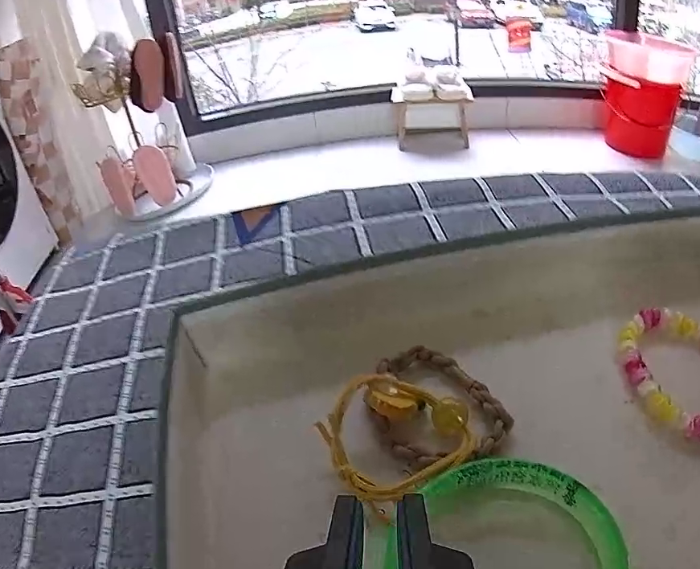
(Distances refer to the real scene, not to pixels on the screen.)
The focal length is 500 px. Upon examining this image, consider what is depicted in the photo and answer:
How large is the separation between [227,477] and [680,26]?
7.564 ft

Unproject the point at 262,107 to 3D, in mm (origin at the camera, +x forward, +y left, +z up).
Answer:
(1825, 340, 697)

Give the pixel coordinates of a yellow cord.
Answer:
(377,444)

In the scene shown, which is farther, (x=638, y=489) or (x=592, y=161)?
(x=592, y=161)

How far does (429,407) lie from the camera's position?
6.95 inches

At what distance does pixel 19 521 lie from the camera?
164 millimetres

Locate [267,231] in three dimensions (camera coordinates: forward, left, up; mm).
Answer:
(307, 52, 34)

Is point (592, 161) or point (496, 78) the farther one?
point (496, 78)

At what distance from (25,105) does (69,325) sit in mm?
1508

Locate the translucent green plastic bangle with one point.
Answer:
[538, 516]

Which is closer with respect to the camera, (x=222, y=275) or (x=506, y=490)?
(x=506, y=490)

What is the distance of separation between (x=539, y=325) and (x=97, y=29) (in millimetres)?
1839

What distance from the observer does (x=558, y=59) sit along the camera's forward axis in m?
1.744

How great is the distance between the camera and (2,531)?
0.160m

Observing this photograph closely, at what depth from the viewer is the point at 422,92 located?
162.3 cm

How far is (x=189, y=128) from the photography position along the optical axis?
6.022 feet

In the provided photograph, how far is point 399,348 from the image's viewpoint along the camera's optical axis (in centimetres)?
20.7

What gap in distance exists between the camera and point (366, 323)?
21.3 cm

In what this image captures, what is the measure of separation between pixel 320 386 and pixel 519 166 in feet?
5.097
